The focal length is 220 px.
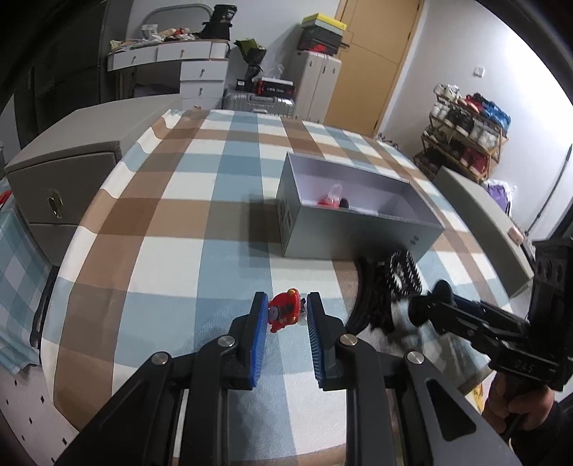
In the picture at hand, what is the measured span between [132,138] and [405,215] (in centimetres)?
43.7

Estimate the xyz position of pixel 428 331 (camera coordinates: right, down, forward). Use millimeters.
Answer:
(150, 91, 185)

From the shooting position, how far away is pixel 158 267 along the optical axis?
0.559 ft

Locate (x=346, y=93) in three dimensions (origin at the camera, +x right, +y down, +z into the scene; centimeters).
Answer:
(61.9, -157.9, 184.2)

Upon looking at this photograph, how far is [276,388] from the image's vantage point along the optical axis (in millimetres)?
130

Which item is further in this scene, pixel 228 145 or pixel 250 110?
pixel 250 110

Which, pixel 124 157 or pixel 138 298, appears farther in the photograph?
pixel 124 157

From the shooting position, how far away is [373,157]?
1.596 feet

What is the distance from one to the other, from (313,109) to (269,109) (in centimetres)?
43.1

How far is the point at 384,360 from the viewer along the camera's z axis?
0.069m

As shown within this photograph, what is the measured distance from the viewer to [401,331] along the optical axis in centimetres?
18.1

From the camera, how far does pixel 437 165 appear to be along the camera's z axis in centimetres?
137.2

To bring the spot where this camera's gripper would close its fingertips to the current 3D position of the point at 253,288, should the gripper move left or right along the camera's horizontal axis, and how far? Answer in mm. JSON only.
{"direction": "left", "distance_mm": 28}

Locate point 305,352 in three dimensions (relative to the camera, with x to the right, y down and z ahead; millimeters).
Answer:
(14, 81, 153)

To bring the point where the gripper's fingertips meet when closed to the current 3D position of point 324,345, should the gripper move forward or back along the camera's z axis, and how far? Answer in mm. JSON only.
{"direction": "back", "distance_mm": 54}

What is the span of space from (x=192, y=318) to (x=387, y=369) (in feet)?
0.453

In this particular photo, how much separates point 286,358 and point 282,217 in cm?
13.6

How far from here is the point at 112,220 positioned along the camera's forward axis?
0.188m

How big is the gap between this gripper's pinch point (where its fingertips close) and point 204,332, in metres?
0.069

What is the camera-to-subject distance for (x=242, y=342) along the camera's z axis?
0.079m

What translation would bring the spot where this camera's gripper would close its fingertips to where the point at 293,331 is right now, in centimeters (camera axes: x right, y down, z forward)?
(0.5, 3.2, 3.3)

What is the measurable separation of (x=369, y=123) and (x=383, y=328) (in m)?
2.620

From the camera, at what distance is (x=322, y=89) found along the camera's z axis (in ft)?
4.470

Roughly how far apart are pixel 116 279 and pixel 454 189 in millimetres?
737

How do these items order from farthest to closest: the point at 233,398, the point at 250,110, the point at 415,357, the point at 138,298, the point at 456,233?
the point at 250,110 → the point at 456,233 → the point at 138,298 → the point at 233,398 → the point at 415,357

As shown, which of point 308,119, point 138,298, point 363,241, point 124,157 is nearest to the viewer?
point 138,298

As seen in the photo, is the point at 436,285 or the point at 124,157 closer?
the point at 436,285
